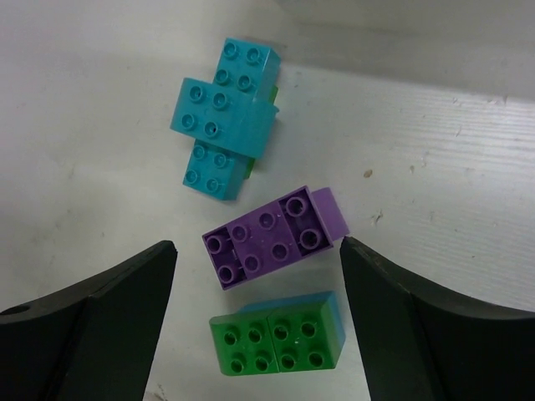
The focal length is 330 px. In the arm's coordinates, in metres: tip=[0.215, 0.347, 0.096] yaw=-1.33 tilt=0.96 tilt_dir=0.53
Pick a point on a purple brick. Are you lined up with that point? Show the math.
Purple brick: pixel (267, 238)
Going straight down, the gripper lands at: (268, 243)
Offset right in the picture ≈ 0.000 m
Offset up in the picture ≈ 0.002 m
Picture right, in the arm's axes = (cos(yaw), sin(yaw)) = (cos(-1.33), sin(-1.33)) = (0.238, -0.971)
Picture up, in the arm's axes = (-sin(yaw), cos(yaw)) = (0.971, 0.238)
Move = offset right · picture right + offset up · picture up = 0.000 · (0.238, -0.971) + 0.002 · (0.971, 0.238) = (0.002, 0.000) m
Goal = tip + move = (0.215, 0.347) + (0.002, 0.000) = (0.217, 0.347) m
Length of the move = √(0.002² + 0.000²) = 0.002 m
Lined up (within 0.02 m)? 0.002 < 0.02, so yes
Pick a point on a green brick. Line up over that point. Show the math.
Green brick: pixel (276, 337)
Going straight down, the gripper lands at: (268, 243)
Offset right in the picture ≈ -0.004 m
Offset up in the picture ≈ -0.053 m
Picture right, in the arm's axes = (cos(yaw), sin(yaw)) = (cos(-1.33), sin(-1.33)) = (0.238, -0.971)
Picture up, in the arm's axes = (-sin(yaw), cos(yaw)) = (0.971, 0.238)
Move = offset right · picture right + offset up · picture up = -0.004 · (0.238, -0.971) + (-0.053) · (0.971, 0.238) = (-0.052, -0.009) m
Goal = tip + move = (0.215, 0.347) + (-0.052, -0.009) = (0.163, 0.338) m
Length of the move = √((-0.052)² + (-0.009)²) = 0.053 m
Lined up already (within 0.02 m)? 0.053 ≥ 0.02, so no
